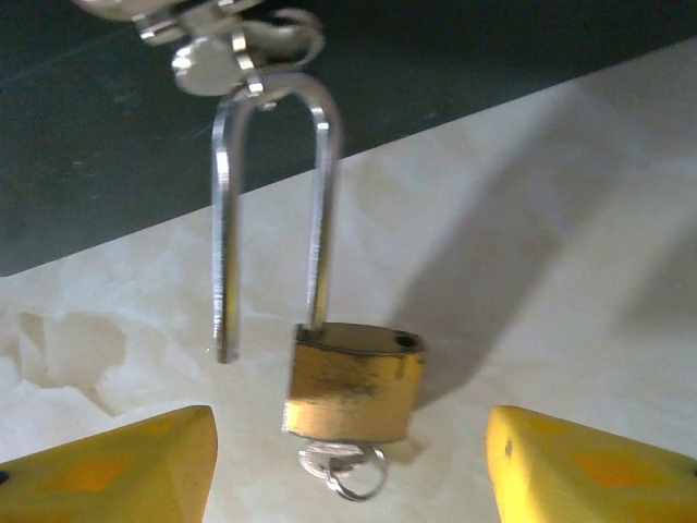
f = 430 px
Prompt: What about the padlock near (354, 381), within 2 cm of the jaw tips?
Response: Yes

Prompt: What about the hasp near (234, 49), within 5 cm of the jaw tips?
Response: No

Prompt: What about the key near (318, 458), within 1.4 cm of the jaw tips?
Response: No

